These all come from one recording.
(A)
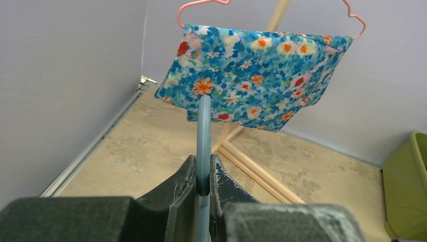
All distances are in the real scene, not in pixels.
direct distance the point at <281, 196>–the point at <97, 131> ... 20.0 inches
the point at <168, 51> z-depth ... 27.6 inches
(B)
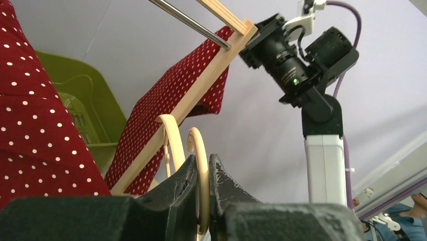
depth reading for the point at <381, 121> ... 25.6 inches
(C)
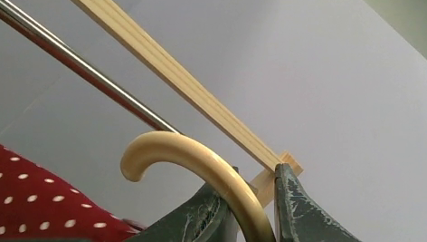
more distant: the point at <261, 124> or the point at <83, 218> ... the point at <261, 124>
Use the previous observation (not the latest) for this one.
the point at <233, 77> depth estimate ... 27.6 inches
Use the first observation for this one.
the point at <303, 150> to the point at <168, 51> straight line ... 21.9 inches
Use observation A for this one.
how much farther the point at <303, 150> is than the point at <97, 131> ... 6.2 inches
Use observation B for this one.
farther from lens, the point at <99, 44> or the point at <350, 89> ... the point at <99, 44>
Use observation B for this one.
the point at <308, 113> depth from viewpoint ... 13.1 inches
